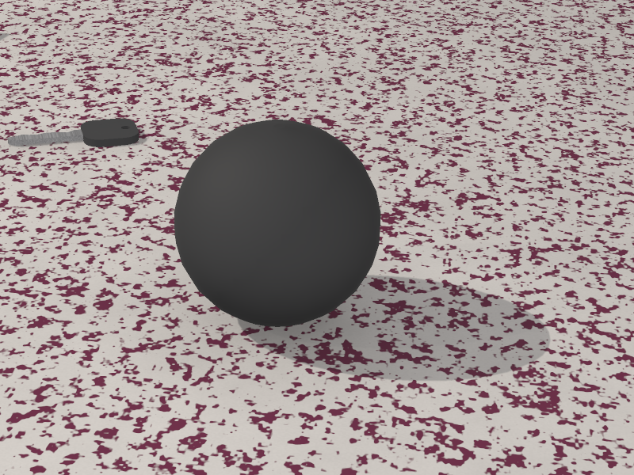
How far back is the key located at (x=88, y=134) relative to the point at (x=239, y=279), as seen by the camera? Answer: 0.172 metres
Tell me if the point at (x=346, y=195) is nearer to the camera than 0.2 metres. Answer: no
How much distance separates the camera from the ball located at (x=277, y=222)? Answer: 0.389 metres
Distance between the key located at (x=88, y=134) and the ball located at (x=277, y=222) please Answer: 0.203 metres
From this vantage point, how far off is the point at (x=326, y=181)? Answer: 0.395 metres
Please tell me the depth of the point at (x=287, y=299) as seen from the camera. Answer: 0.399 metres
